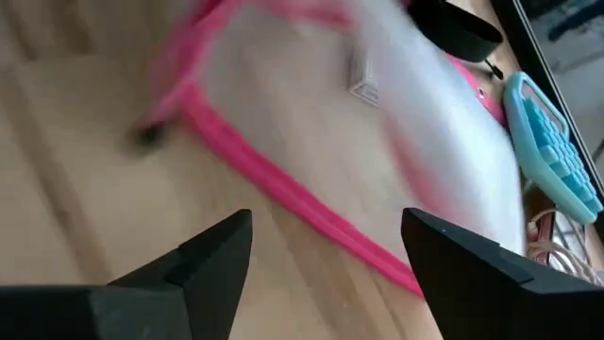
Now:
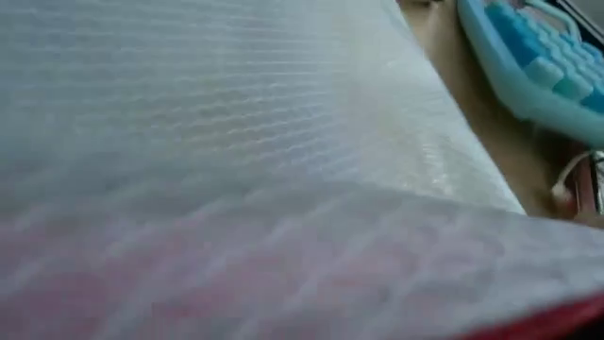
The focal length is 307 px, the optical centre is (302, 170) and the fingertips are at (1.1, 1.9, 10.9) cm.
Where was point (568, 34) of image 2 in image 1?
[563, 134]
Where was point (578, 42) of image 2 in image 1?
[567, 142]
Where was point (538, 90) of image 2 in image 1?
[543, 163]
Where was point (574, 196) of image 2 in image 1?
[538, 232]
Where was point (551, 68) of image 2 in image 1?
[553, 153]
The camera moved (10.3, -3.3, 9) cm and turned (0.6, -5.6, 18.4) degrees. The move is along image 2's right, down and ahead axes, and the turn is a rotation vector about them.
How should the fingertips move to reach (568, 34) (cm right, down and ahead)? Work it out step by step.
Match in image 1: (563, 134)
Lens distortion: small, but the parallax is too slight for a reliable depth
Depth by eye ~ 22.0 cm
Right of the camera ~ 19.3 cm
Down from the camera ~ -9.9 cm
From the fingertips = (right, down, depth) - fingertips = (19.3, -9.9, 22.0) - (1.1, 1.9, 10.9) = (18.2, -11.8, 11.1) cm
If I closed now, would that point be between the fingertips? no
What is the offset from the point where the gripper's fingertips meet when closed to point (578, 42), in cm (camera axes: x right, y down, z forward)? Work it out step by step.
Match in image 1: (567, 142)
Lens distortion: small, but the parallax is too slight for a reliable depth
Depth by eye ~ 21.6 cm
Right of the camera ~ 19.7 cm
Down from the camera ~ -9.1 cm
From the fingertips = (right, down, depth) - fingertips = (19.7, -9.1, 21.6) - (1.1, 1.9, 10.9) = (18.6, -11.0, 10.7) cm
If I closed now, would that point be between the fingertips? no
